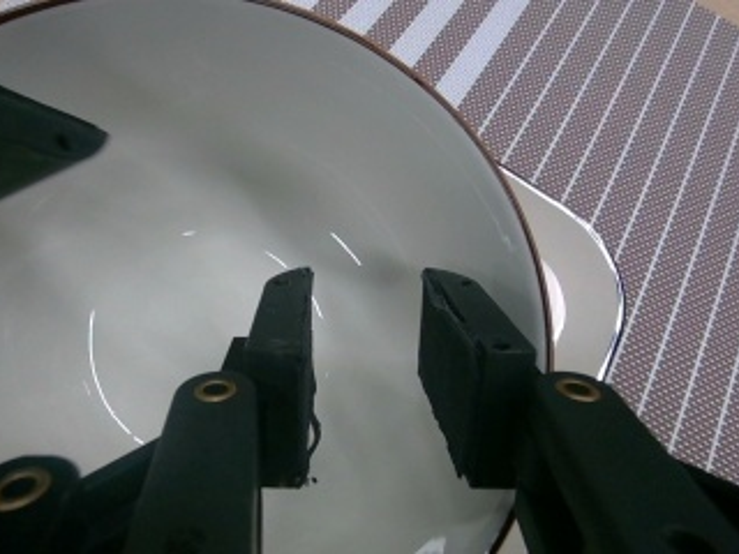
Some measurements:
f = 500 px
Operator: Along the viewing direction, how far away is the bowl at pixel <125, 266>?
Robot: around 128 millimeters
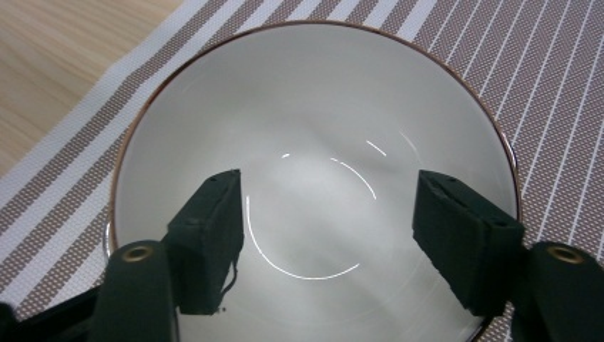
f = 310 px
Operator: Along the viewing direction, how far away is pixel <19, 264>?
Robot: around 148 millimeters
